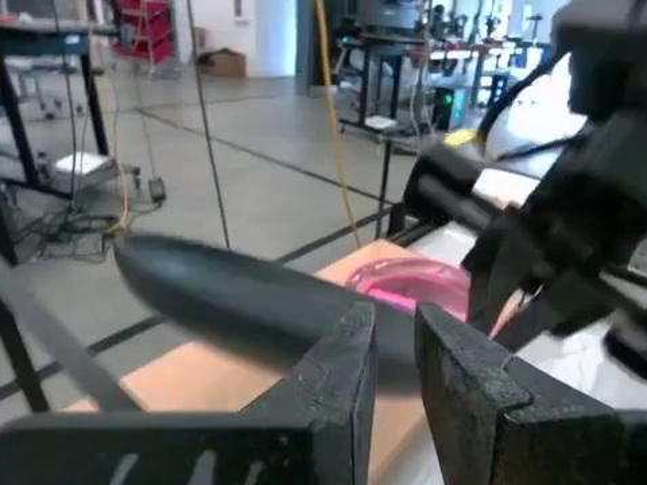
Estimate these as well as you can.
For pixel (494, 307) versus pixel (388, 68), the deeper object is pixel (388, 68).
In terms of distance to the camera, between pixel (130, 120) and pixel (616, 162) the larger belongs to pixel (130, 120).
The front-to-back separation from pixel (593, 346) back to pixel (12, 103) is 190.3 cm.
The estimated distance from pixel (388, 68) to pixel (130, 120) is 252.8 cm.
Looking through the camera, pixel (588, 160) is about 20.1 cm away.
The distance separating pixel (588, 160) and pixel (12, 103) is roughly 284.3 cm.
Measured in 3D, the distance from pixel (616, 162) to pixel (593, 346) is 35.7 cm.
